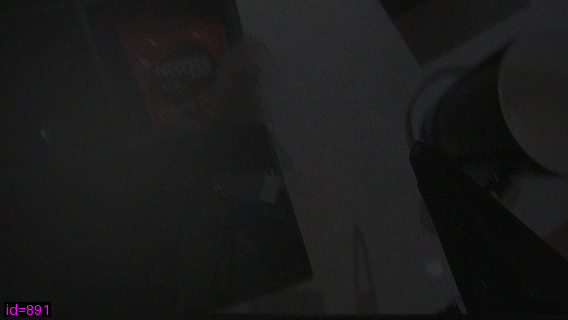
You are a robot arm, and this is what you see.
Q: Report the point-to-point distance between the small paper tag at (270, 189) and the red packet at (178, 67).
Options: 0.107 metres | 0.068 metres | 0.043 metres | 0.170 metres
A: 0.107 metres
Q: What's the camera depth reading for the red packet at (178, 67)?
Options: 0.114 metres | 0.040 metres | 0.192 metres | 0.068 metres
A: 0.192 metres
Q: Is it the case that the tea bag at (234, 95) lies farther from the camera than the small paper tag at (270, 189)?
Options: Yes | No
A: No
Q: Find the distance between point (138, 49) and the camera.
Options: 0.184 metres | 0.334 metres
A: 0.184 metres
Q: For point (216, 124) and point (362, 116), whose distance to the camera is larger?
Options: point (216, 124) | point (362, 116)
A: point (362, 116)
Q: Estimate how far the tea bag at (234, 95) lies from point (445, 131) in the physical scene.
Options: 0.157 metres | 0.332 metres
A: 0.157 metres
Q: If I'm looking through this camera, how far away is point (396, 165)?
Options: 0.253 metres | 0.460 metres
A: 0.253 metres
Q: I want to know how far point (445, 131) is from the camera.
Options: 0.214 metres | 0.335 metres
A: 0.214 metres
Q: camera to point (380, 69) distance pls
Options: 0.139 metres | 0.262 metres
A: 0.262 metres
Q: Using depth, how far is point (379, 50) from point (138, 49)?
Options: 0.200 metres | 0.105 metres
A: 0.200 metres
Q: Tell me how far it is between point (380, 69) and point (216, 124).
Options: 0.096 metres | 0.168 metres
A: 0.168 metres
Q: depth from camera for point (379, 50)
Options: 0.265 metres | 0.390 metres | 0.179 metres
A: 0.265 metres
